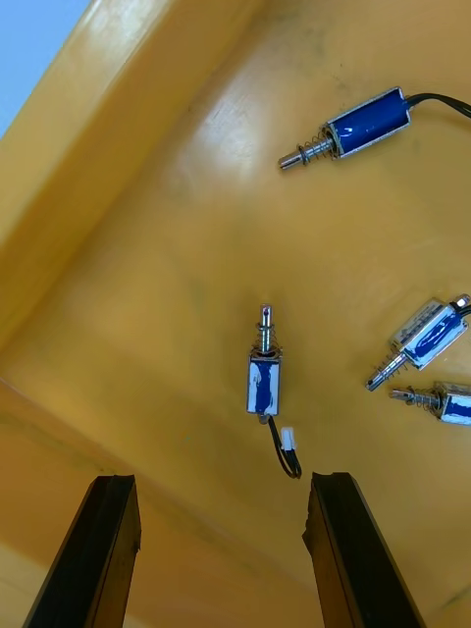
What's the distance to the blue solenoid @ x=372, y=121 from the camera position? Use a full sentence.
Seen from the camera, the blue solenoid @ x=372, y=121 lies at a depth of 14.7 cm.
